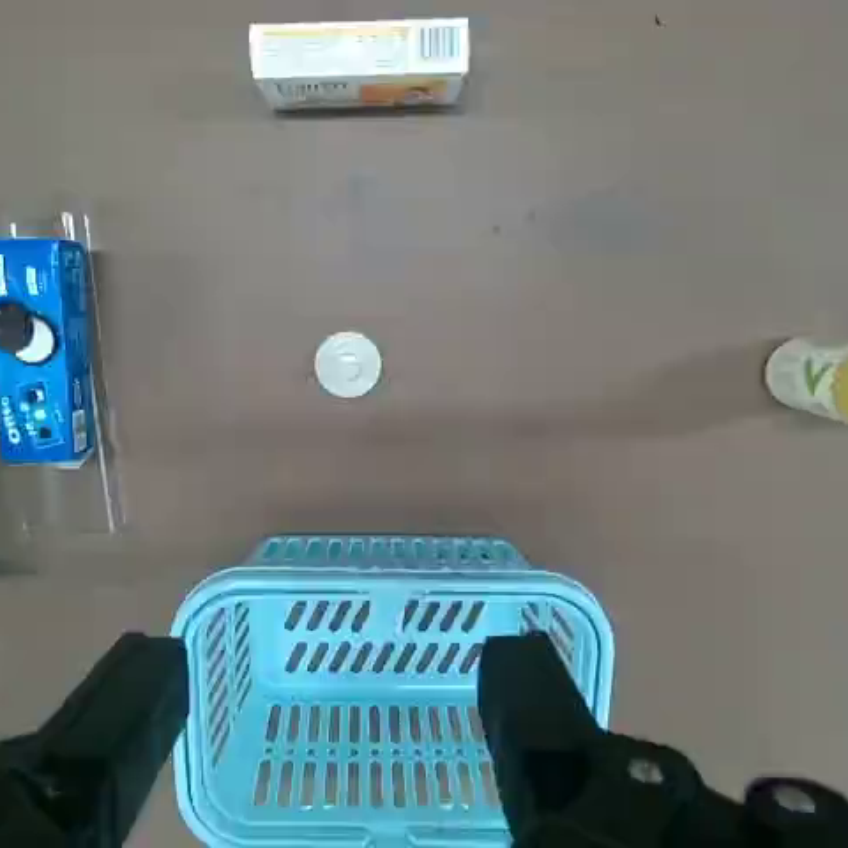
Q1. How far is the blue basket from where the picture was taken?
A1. Depth: 68.1cm.

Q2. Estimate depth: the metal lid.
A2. Close to 61.8cm.

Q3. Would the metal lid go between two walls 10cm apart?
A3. yep

